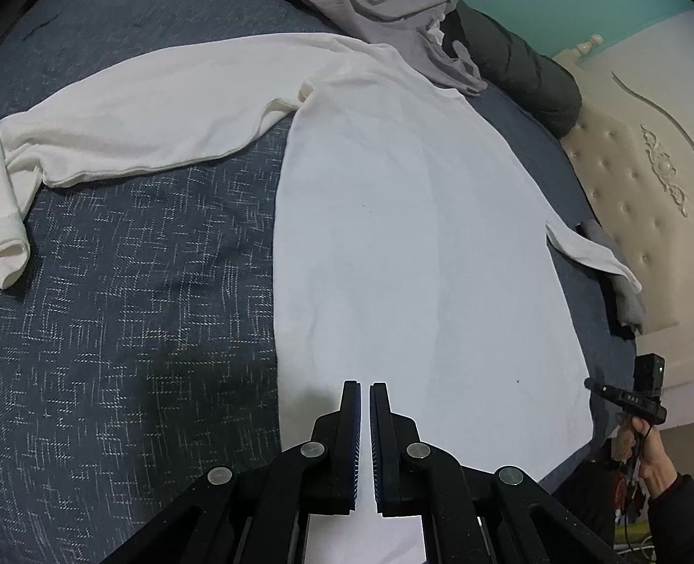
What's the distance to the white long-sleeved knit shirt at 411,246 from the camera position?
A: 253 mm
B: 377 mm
A
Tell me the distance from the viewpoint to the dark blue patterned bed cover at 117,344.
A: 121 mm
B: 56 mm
A
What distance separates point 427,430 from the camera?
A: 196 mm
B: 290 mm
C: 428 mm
A
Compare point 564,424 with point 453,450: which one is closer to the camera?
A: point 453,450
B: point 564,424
A
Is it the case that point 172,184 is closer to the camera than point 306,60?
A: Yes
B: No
A
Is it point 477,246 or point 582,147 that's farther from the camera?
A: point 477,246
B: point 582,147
B
